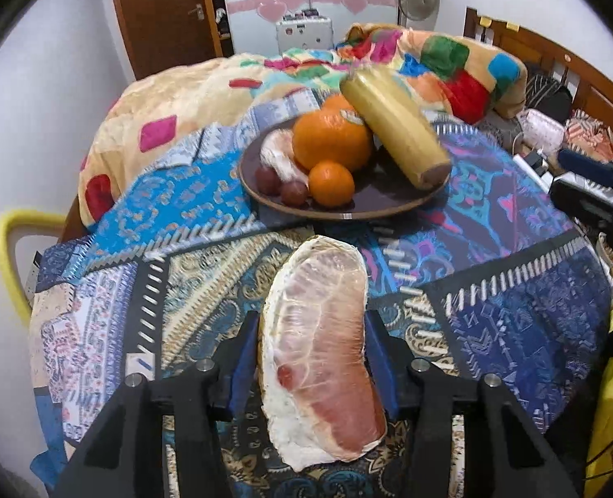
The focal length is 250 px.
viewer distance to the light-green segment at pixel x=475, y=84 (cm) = No light-green segment visible.
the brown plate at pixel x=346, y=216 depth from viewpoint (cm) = 15.5
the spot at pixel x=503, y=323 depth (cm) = 11.8
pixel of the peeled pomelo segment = x=317, y=349
